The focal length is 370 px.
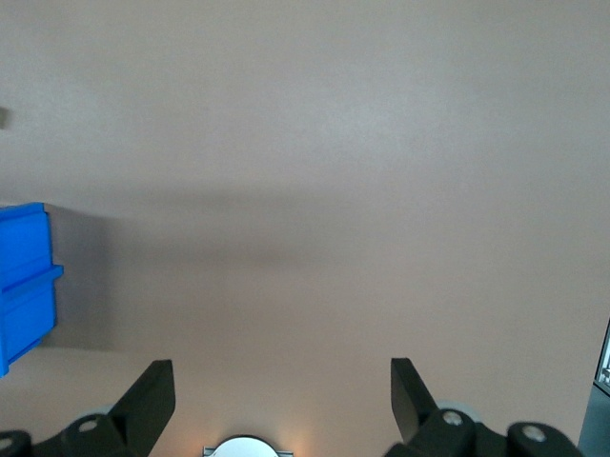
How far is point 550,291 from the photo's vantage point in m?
0.687

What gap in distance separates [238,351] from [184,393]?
15.0 cm

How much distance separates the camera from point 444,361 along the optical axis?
0.721m

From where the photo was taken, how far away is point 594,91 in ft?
1.995

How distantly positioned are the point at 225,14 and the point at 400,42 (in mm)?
286

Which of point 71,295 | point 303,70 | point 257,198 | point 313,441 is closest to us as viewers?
point 303,70

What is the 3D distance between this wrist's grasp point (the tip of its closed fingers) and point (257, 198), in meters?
0.509

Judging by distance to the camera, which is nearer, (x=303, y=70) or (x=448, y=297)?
(x=303, y=70)

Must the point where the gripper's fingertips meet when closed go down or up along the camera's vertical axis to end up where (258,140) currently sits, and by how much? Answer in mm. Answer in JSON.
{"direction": "up", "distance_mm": 213}

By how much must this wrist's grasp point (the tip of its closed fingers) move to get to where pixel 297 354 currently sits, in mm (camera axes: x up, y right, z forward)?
(-184, -8, 557)

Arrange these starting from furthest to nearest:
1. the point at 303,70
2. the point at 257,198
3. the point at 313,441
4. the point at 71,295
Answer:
the point at 313,441, the point at 71,295, the point at 257,198, the point at 303,70

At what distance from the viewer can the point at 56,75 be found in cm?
61.0

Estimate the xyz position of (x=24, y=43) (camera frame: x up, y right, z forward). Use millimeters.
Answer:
(306, -463, 599)

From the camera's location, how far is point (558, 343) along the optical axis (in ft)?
2.330

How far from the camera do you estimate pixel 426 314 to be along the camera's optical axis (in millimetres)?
699

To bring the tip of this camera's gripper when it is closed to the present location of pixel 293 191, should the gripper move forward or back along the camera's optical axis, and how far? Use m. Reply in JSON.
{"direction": "forward", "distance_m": 0.487}

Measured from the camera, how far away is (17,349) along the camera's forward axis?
59.6cm

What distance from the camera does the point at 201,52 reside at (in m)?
0.601

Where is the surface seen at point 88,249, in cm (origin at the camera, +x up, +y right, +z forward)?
(-3.7, -40.6, 67.8)

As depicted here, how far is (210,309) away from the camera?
70.1cm

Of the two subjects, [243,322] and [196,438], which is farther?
[196,438]

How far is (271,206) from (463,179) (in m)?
0.341

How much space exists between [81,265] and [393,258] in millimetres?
579

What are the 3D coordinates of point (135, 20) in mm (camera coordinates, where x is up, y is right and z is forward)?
(339, -277, 591)

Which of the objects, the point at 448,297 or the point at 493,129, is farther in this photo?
the point at 448,297

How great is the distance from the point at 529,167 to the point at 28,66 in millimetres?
866

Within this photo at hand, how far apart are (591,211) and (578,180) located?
6.5cm
